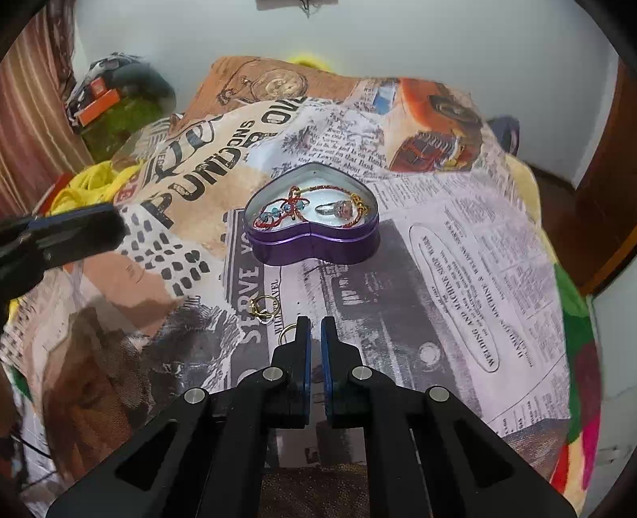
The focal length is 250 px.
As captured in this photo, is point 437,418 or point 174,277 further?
point 174,277

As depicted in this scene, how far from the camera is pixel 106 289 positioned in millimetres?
132

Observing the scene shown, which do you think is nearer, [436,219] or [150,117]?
[436,219]

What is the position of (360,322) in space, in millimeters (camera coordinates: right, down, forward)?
(26, 39, 147)

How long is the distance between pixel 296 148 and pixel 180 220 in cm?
15.2

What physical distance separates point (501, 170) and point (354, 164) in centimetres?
24.3

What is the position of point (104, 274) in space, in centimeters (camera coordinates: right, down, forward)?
(-16.9, 1.1, 14.1)

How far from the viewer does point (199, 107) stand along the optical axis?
18.77 inches

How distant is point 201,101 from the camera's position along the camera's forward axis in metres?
0.486

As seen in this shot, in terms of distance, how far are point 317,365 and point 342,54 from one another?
1.413m

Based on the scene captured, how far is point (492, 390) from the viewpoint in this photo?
4.09 inches

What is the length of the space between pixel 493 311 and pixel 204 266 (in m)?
0.220

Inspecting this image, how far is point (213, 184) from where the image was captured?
9.02 inches

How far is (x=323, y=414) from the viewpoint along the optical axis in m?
0.111

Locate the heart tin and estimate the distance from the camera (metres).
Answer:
(315, 243), 0.178 metres

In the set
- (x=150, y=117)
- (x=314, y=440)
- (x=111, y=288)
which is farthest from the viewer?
(x=150, y=117)

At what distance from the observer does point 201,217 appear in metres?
0.211

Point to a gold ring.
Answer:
(287, 334)

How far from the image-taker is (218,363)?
0.134 metres
